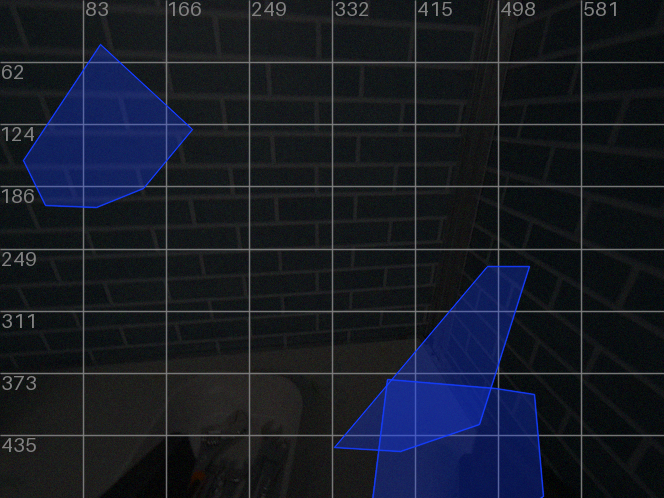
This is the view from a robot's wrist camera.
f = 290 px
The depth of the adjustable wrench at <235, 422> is 40.3 centimeters.
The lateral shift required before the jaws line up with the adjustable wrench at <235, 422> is 12.1 centimeters to the left.
